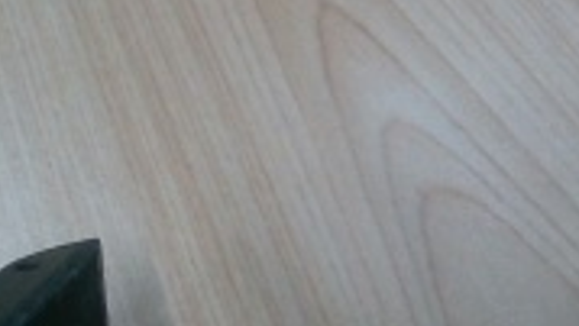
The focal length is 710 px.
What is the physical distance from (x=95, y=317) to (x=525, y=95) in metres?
0.085

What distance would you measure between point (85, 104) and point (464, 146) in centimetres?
6.9

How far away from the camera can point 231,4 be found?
0.475ft

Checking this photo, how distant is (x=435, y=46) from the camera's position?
5.36 inches

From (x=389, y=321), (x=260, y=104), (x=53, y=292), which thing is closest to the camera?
(x=53, y=292)

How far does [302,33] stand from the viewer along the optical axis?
139 mm

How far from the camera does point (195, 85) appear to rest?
0.134m

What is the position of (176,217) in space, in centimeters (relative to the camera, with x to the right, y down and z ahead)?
(-1.9, 0.9, 11.8)

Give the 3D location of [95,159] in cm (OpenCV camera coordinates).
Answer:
(-3.4, 0.0, 12.6)

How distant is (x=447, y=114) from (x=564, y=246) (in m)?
0.032

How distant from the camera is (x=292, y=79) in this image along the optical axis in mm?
133

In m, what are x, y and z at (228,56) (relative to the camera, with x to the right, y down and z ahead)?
(-0.011, -0.020, 0.137)

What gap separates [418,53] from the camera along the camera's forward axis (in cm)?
13.5

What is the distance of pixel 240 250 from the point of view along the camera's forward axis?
0.114m

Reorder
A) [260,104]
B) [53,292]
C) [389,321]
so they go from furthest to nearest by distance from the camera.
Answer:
1. [260,104]
2. [389,321]
3. [53,292]

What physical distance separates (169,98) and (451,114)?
0.051 m

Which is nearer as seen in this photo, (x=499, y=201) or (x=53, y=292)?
(x=53, y=292)

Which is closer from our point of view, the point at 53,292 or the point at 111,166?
the point at 53,292

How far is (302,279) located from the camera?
111mm

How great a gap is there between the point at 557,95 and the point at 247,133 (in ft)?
0.186

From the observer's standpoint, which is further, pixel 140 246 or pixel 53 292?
pixel 140 246

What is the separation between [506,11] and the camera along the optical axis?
5.52 inches
